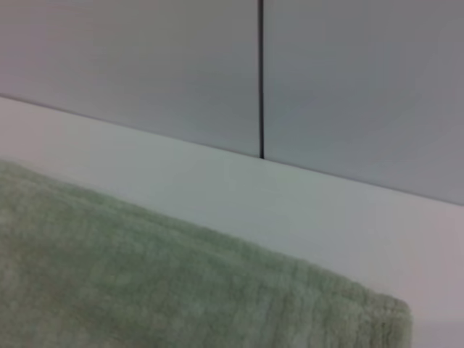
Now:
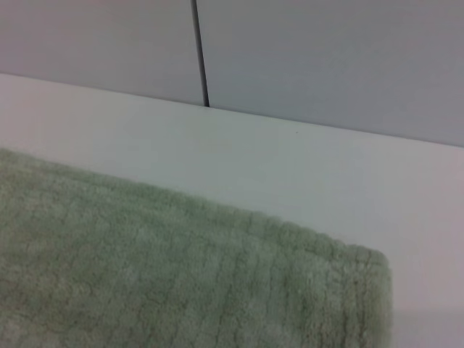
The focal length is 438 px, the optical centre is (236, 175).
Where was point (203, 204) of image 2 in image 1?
[256, 249]
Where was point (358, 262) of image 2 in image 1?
[386, 308]
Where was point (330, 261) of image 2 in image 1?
[363, 306]
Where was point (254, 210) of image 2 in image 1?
[298, 256]
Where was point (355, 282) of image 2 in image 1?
[383, 324]
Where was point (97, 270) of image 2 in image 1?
[171, 303]
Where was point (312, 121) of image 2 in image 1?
[350, 175]
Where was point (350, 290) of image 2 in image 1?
[379, 333]
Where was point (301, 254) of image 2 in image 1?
[339, 300]
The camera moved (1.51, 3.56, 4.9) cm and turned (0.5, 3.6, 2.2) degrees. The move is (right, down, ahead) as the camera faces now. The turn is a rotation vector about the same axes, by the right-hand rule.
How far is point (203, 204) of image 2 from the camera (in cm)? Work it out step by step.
Match in image 1: (256, 249)
Lens distortion: small
Corrected for the turn = (256, 249) rotated by (-0.5, -3.6, -2.2) degrees = (231, 253)
Shift in y = 253 - 204 = 49 px
Pixels from centre = 253 - 175 = 78 px
Depth = (focal length · move down - pixels from centre · move ahead) / shift = (438 · 3.56 - 78 · 4.9) / 49 = (1559.28 - 382.2) / 49 = 1177.08 / 49 = 24.0 cm
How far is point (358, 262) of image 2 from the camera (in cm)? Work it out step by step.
Match in image 1: (386, 308)
Lens distortion: small
Corrected for the turn = (386, 308) rotated by (-0.5, -3.6, -2.2) degrees = (361, 304)
Shift in y = 304 - 262 = 42 px
Pixels from centre = 304 - 175 = 129 px
Depth = (focal length · move down - pixels from centre · move ahead) / shift = (438 · 3.56 - 129 · 4.9) / 42 = (1559.28 - 632.1) / 42 = 927.18 / 42 = 22.1 cm
